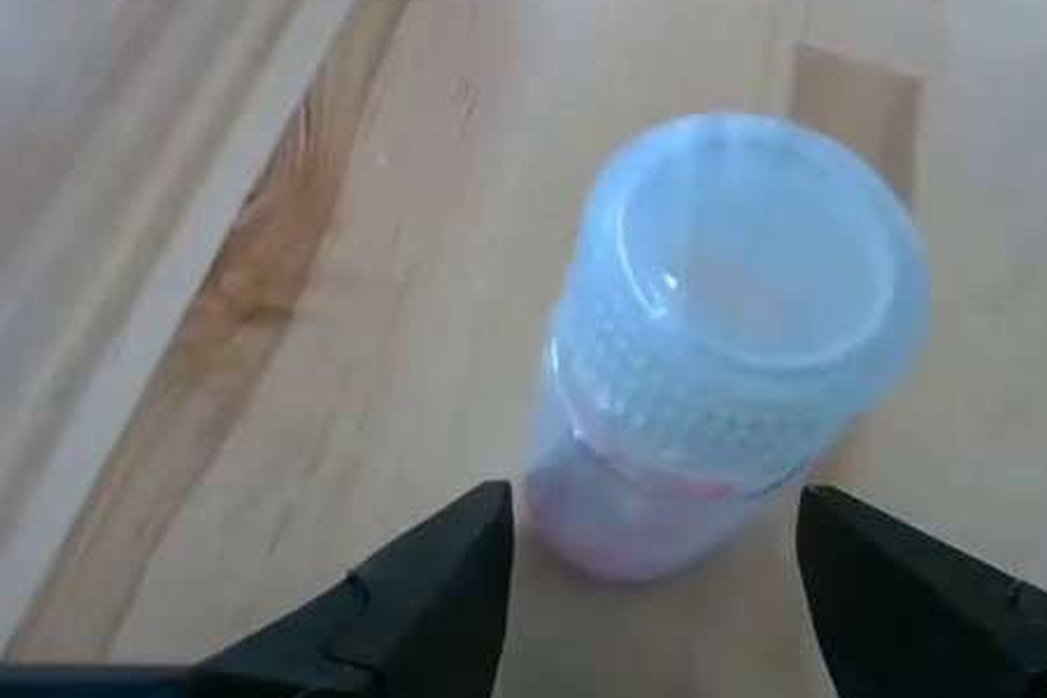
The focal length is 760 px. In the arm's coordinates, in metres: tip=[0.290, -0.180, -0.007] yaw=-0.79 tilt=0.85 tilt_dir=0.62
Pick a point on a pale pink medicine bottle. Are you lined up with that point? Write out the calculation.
Pale pink medicine bottle: at (724, 336)
Spot straight below the gripper: (670, 521)
Offset right in the image ≈ -0.008 m, after correcting for the viewing angle (in raw pixels, the point is right of the landing spot)
Offset up in the image ≈ -0.001 m
Image right, in the arm's axes = (cos(yaw), sin(yaw)) = (cos(-0.79), sin(-0.79)) = (0.704, -0.710)
Image up, in the arm's axes = (-sin(yaw), cos(yaw)) = (0.710, 0.704)
Move = offset right · image right + offset up · image up = -0.008 · (0.704, -0.710) + (-0.001) · (0.710, 0.704) = (-0.006, 0.005) m
Target = tip + move = (0.290, -0.180) + (-0.006, 0.005) = (0.284, -0.175) m
Distance to move = √((-0.006)² + 0.005²) = 0.008 m
Lined up (within 0.02 m)? 0.008 < 0.02, so yes
